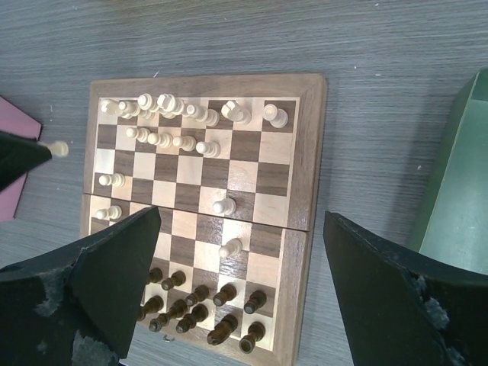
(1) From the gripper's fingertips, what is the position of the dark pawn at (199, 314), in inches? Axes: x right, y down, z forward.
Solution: (-1.7, 4.5, 5.9)
